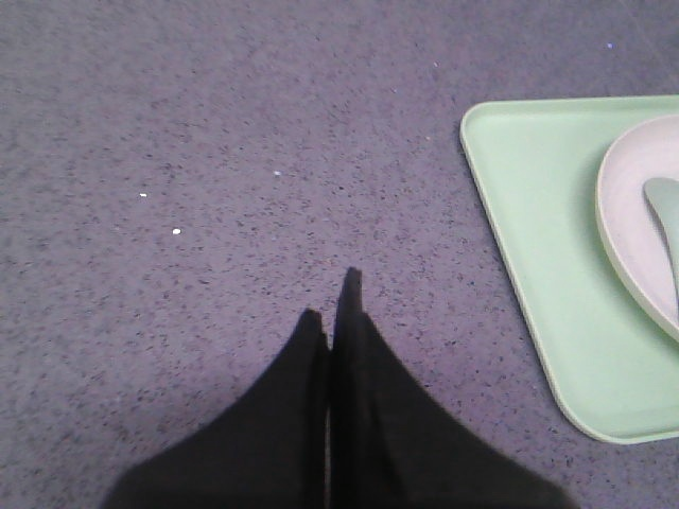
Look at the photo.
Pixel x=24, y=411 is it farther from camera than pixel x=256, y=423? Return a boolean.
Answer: True
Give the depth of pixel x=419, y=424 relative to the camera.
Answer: Pixel x=419, y=424 sits about 0.074m away.
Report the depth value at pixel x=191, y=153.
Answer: 0.392m.
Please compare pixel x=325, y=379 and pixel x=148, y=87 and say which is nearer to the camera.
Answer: Pixel x=325, y=379, it seems.
